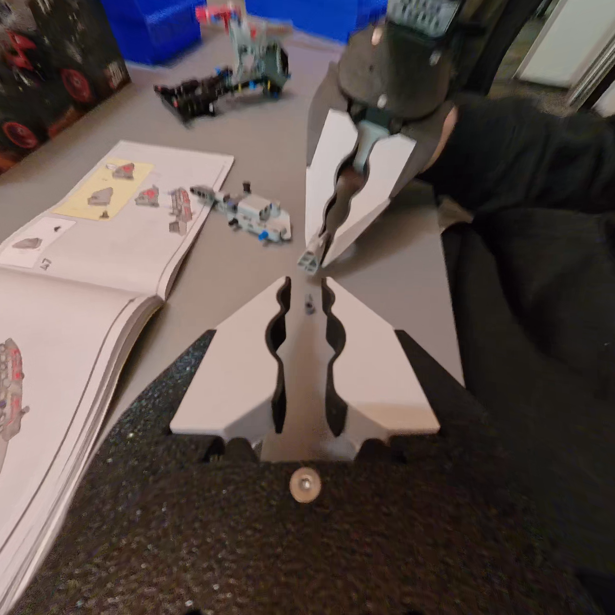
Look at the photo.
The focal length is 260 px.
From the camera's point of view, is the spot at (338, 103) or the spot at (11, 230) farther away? The spot at (11, 230).
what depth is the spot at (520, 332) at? 20.2 centimeters.
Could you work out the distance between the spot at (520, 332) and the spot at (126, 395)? 28.1 centimeters.
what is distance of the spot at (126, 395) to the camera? 15.4 centimeters.
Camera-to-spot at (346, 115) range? 17.7 centimeters.
